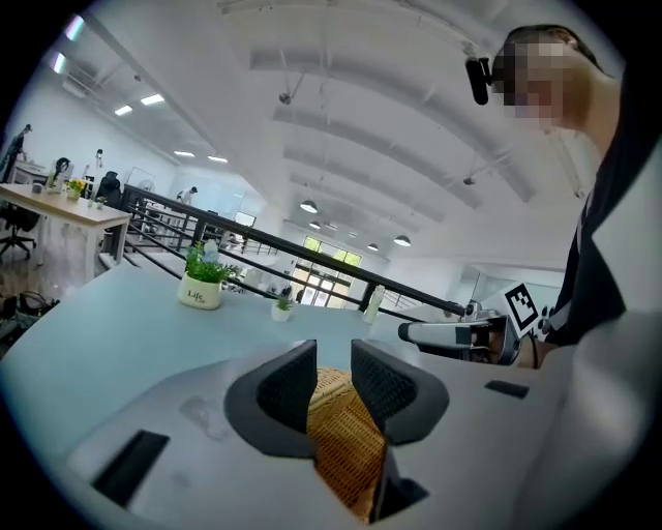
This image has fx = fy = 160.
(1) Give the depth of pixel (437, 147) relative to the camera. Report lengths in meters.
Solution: 2.257
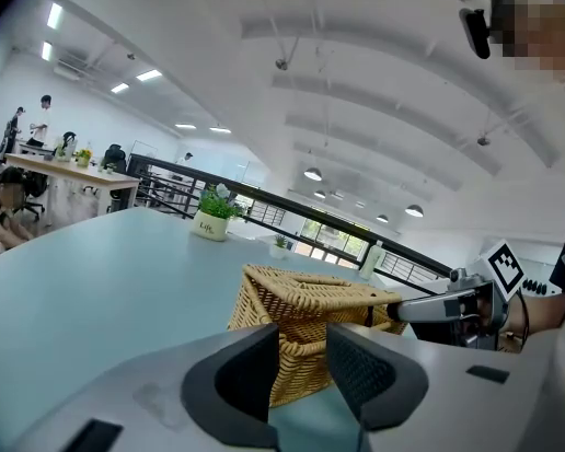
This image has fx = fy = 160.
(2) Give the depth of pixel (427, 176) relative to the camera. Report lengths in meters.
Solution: 3.489
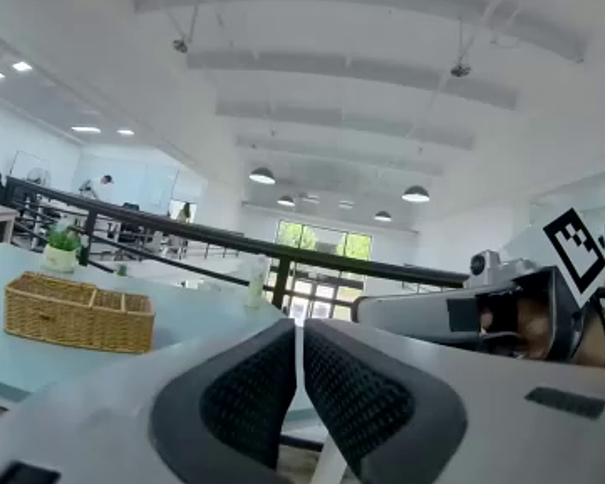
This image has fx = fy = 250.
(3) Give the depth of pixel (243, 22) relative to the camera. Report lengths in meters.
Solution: 2.495
